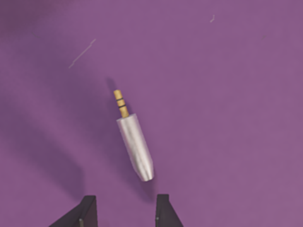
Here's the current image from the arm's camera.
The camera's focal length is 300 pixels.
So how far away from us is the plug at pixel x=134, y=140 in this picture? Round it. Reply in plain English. In this image, the depth of the plug at pixel x=134, y=140 is roughly 0.15 m.
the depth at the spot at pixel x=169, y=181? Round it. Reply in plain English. From where the picture was taken, the spot at pixel x=169, y=181 is about 0.16 m away.
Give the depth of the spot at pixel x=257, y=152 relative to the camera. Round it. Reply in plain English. The distance between the lens and the spot at pixel x=257, y=152 is 0.15 m.
